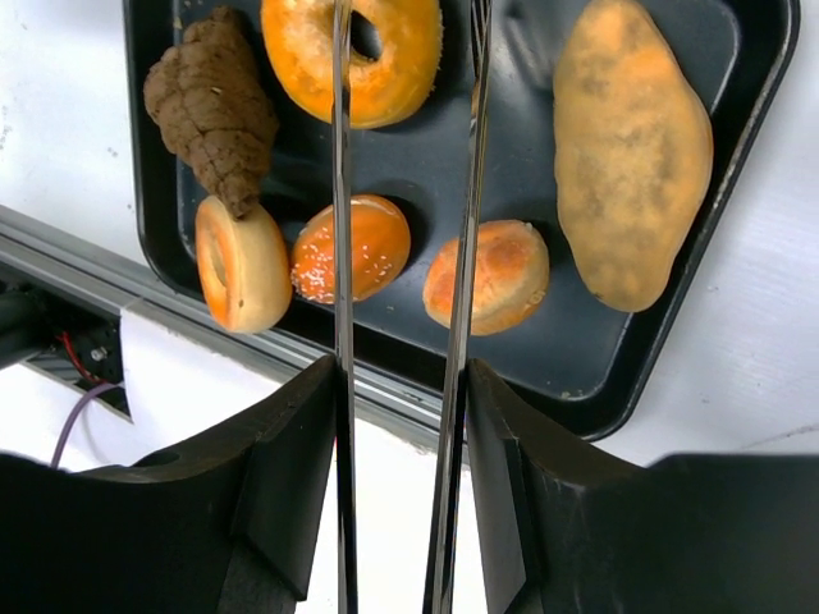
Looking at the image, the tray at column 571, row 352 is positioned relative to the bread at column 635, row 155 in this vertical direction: down.
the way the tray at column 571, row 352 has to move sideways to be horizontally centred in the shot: left.
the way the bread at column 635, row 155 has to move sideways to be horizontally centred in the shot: left.
